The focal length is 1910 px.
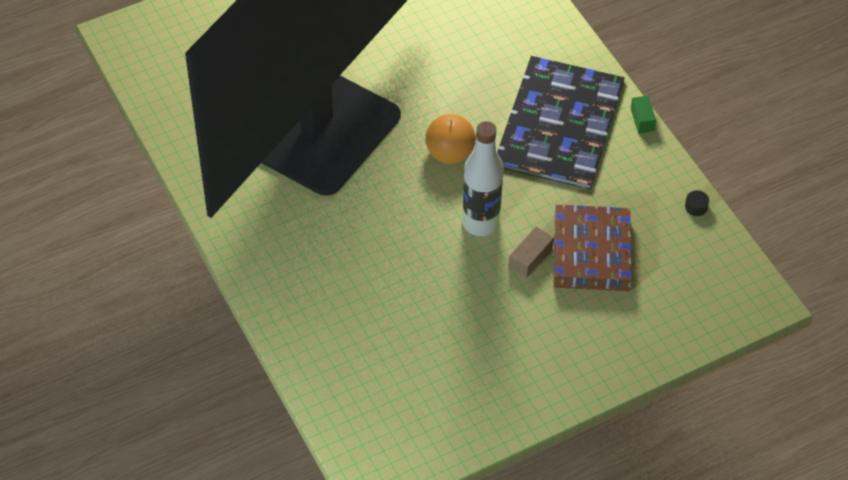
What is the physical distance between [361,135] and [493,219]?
11.12 inches

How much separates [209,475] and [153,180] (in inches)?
29.08

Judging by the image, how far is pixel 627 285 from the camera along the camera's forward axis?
2.931 meters

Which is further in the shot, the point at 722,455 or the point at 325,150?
the point at 722,455

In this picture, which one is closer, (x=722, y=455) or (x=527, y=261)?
(x=527, y=261)

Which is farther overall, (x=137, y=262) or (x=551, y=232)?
(x=137, y=262)

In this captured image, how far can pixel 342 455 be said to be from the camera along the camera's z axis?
277.1 cm

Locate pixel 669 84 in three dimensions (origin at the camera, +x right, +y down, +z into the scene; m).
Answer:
(0.553, -0.350, 4.296)

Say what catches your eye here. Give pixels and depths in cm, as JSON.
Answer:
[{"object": "bottle", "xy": [483, 184], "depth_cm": 289.3}, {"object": "block", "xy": [643, 114], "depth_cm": 311.1}]

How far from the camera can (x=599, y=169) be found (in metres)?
3.082

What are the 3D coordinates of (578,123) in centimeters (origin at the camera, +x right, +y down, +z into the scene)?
(25.3, -19.1, 312.2)

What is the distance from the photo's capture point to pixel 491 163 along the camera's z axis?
287.3 centimetres

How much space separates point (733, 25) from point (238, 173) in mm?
1856

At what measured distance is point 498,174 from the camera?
2892 millimetres

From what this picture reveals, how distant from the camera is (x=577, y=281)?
9.609ft

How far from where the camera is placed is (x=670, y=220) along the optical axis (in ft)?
9.922

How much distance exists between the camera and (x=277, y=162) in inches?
120.87

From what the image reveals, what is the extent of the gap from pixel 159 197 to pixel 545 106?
123.0 cm
